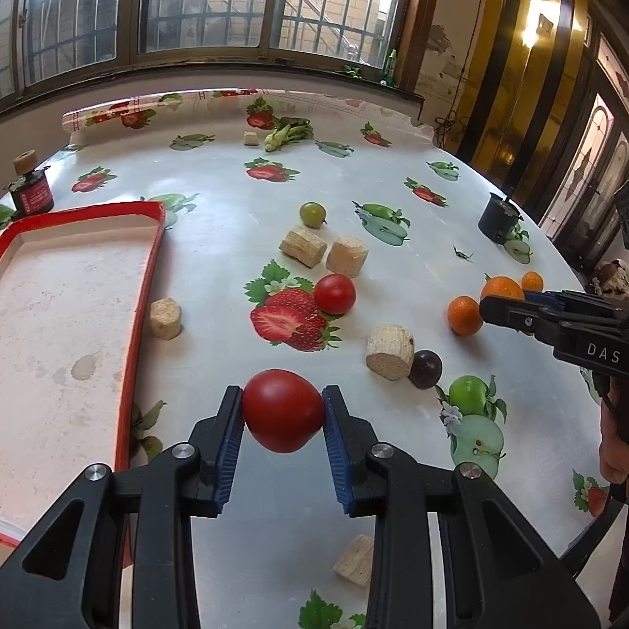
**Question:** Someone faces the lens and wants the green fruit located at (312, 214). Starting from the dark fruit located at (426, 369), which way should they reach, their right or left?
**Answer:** right

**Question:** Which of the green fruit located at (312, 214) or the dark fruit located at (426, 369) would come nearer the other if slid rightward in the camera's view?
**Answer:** the green fruit

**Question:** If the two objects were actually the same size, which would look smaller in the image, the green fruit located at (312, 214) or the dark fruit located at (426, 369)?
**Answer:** the green fruit

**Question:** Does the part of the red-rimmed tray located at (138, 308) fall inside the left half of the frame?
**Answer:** yes

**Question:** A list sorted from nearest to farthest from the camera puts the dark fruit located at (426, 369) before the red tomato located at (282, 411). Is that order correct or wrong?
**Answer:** wrong

